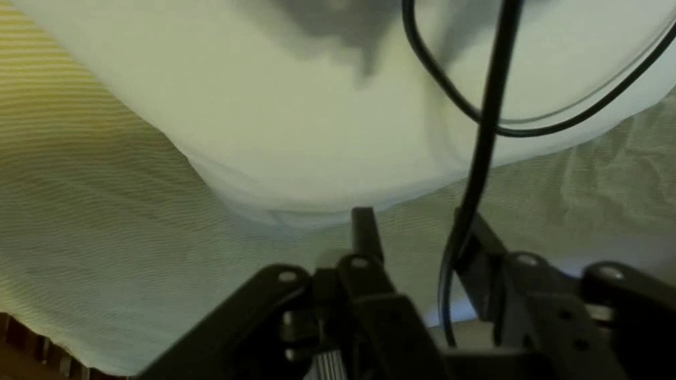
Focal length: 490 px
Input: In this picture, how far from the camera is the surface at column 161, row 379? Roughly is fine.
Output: Roughly 3 in.
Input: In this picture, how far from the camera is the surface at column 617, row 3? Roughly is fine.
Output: Roughly 9 in.
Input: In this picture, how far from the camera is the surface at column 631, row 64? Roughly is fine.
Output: Roughly 11 in.
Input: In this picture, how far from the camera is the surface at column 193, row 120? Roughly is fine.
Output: Roughly 10 in.
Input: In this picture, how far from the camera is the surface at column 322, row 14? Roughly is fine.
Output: Roughly 8 in.
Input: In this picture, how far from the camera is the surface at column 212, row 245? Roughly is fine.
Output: Roughly 28 in.
